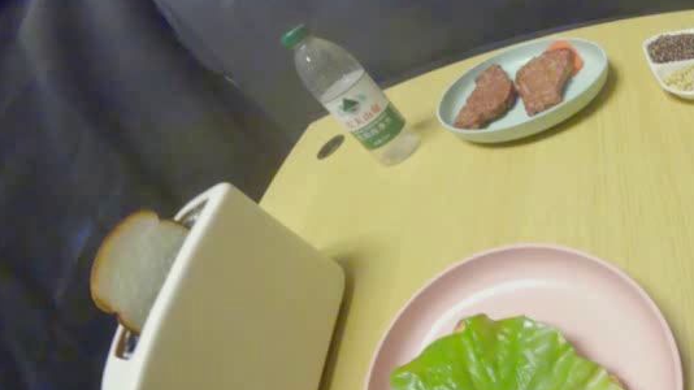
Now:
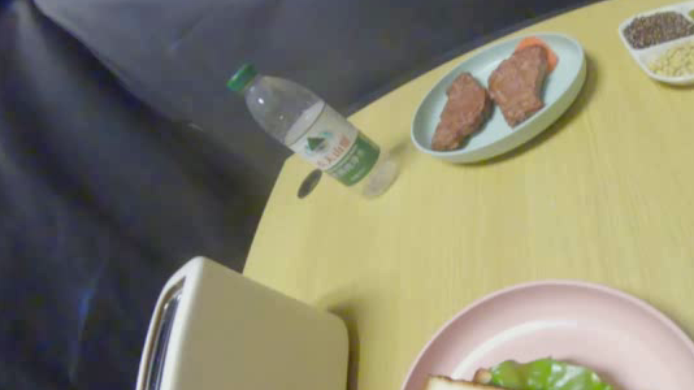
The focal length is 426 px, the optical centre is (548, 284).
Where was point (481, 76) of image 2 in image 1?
[510, 69]
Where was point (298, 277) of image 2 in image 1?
[306, 227]
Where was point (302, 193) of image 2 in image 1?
[321, 154]
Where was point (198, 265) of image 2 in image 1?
[222, 190]
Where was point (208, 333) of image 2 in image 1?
[219, 252]
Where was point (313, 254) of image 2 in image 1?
[323, 208]
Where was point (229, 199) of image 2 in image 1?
[249, 152]
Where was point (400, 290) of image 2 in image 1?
[400, 249]
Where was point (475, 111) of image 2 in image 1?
[499, 99]
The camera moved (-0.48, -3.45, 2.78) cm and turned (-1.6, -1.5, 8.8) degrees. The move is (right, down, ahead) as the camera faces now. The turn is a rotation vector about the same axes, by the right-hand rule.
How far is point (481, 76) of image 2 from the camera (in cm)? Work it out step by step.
Match in image 1: (510, 69)
Lens distortion: too large to triangulate
Depth ≈ 45.8 cm
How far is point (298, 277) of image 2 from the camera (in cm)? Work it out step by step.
Match in image 1: (306, 227)
Lens distortion: too large to triangulate
Depth ≈ 46.1 cm
